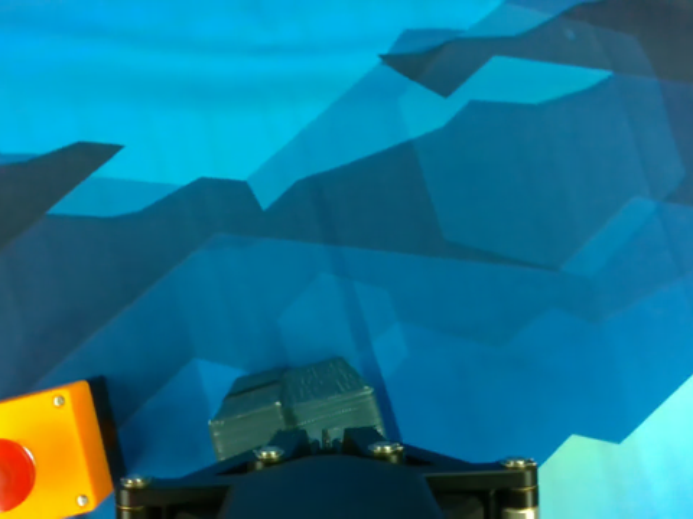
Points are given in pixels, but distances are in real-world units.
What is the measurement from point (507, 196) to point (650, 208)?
9.8 cm

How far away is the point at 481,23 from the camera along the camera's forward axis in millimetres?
453

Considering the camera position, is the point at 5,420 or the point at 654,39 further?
the point at 654,39

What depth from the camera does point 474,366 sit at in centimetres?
44.7

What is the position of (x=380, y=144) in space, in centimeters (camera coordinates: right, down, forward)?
(2.3, -7.9, 45.0)

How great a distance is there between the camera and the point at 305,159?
44.9cm

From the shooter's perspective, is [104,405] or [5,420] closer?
[5,420]

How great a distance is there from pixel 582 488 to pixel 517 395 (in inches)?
3.00

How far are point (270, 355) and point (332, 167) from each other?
0.136 meters

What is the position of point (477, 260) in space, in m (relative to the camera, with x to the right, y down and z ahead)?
(0.090, 0.001, 0.449)

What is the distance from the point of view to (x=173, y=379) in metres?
0.442

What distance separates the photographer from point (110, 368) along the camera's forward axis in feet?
1.448

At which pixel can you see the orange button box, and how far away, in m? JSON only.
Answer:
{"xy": [22, 447], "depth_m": 0.359}

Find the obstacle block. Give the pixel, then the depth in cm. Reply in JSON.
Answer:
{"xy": [296, 404], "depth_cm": 29.7}

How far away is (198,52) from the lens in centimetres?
44.9

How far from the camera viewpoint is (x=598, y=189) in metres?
0.452

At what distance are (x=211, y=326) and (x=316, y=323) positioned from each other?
0.072 m

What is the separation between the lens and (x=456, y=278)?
44.9 centimetres
